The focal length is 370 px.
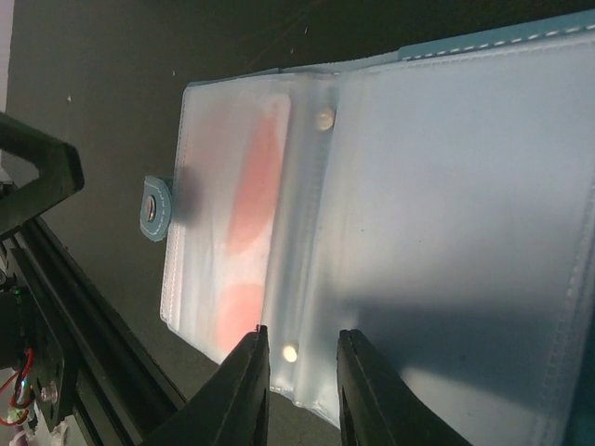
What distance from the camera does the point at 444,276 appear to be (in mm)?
77

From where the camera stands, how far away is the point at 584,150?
6.1 centimetres

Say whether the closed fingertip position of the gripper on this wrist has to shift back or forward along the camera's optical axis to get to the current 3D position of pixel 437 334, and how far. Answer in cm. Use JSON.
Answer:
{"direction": "back", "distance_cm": 1.7}

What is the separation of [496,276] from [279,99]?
75 mm

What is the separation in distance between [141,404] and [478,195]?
0.202m

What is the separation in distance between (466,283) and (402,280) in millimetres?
14

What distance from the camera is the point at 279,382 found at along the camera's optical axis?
0.112 m

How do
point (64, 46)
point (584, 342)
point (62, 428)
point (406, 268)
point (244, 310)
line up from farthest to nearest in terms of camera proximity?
point (64, 46) > point (62, 428) > point (244, 310) > point (406, 268) > point (584, 342)

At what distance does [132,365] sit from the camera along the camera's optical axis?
0.210 metres

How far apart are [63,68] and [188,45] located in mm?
193

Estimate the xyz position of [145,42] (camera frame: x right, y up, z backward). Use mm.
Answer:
(-79, 97, -192)

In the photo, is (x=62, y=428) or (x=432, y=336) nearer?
(x=432, y=336)

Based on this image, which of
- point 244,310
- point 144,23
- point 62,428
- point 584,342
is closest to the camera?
point 584,342

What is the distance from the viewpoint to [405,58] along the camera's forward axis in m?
0.089

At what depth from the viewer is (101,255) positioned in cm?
22.9

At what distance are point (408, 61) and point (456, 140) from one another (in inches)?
0.92

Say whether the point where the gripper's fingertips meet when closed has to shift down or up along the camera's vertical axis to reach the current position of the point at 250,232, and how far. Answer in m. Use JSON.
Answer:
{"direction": "up", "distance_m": 0.031}

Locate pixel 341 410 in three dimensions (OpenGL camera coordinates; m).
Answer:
(0.012, -0.046, -0.089)

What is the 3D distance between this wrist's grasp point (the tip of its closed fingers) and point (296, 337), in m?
0.012

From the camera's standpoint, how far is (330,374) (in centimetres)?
9.8

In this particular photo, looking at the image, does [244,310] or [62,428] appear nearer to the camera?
[244,310]

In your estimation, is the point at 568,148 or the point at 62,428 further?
the point at 62,428

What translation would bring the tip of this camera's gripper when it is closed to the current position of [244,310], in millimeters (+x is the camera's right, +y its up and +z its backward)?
(-19, 5, -22)

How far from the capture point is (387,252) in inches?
3.41

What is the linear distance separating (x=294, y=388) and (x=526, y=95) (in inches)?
3.72

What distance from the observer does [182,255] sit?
0.142 m

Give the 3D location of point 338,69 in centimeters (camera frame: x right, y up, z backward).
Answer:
(1.3, 4.5, -10.5)
